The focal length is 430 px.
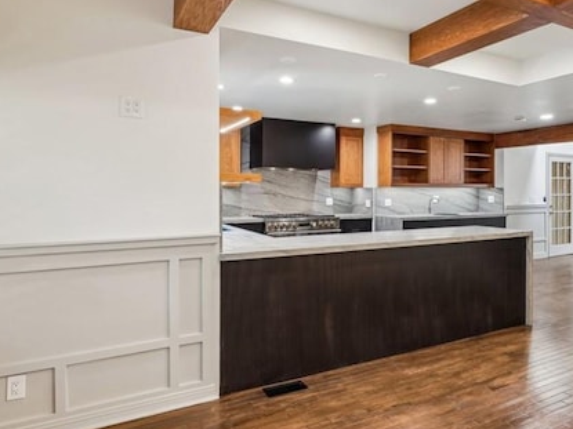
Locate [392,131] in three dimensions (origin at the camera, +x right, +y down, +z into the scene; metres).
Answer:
(1.61, -1.25, 6.37)

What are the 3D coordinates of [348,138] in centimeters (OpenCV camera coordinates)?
(98, -119, 666)

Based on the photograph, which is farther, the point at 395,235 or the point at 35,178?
the point at 395,235

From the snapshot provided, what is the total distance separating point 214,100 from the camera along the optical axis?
2.63 m

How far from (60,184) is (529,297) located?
3.96 meters

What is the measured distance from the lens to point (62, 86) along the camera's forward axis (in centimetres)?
230

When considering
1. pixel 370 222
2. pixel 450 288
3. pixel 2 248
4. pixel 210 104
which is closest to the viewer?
pixel 2 248

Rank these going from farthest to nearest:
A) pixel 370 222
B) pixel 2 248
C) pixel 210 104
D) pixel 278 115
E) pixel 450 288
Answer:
pixel 370 222 → pixel 278 115 → pixel 450 288 → pixel 210 104 → pixel 2 248

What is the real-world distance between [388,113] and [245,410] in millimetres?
4164

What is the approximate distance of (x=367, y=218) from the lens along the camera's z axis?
679cm

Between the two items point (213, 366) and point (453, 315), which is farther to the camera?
point (453, 315)

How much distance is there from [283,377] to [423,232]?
1.72 meters

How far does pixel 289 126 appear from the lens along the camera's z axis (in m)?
6.02

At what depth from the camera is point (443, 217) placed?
6.84 meters

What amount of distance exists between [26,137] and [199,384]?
1651 mm

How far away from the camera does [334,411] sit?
2504 millimetres

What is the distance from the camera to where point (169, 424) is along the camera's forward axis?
2434 mm

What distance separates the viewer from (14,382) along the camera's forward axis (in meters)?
2.27

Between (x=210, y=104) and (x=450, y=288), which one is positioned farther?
(x=450, y=288)

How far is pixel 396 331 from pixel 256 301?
1.22m

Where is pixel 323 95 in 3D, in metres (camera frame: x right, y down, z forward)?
(0.41, -1.26, 4.53)

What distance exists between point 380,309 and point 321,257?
0.68 metres

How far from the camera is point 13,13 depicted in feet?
7.19
